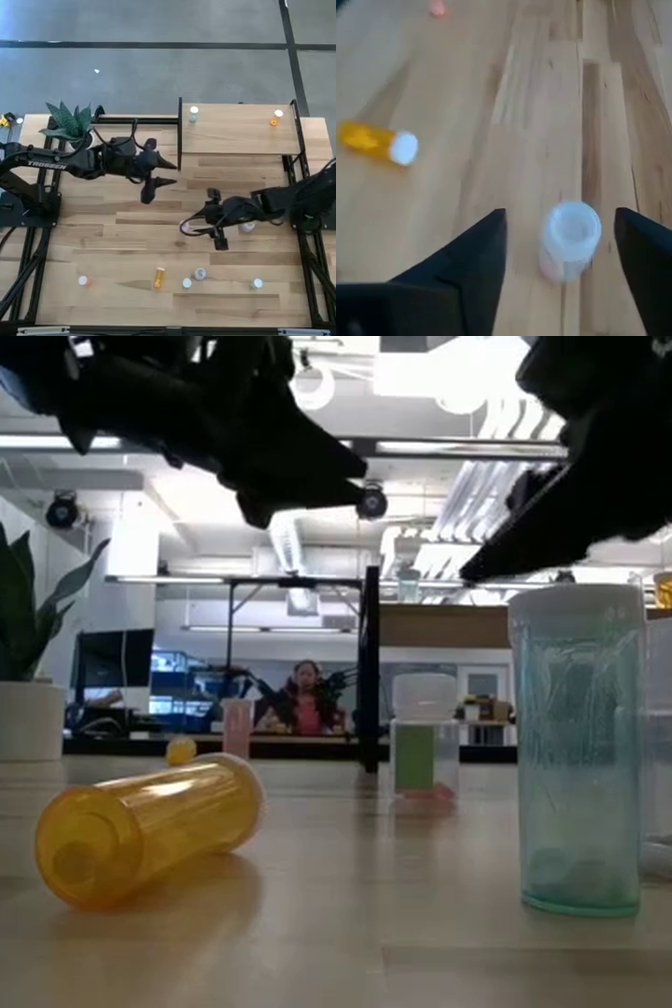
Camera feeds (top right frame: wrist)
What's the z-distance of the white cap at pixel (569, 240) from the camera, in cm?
16.2 cm.

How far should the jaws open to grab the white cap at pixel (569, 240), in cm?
3.0 cm.

